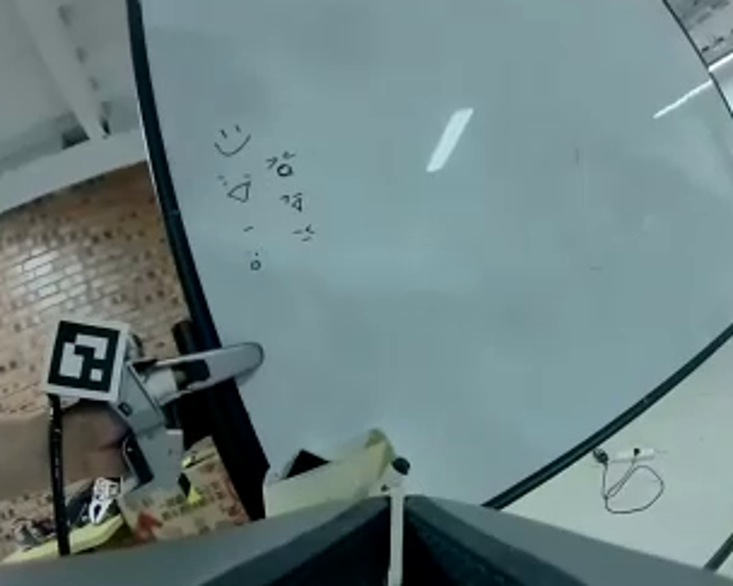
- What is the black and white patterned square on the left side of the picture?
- A fiducial marker tag
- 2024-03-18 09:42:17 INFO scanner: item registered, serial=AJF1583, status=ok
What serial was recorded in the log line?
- The recorded serial was AJF1583.
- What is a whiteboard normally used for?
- It is used for writing or drawing with markers that can be wiped off.
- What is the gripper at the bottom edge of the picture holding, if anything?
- Nothing that can be clearly seen
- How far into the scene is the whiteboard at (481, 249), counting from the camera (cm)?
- 39 cm
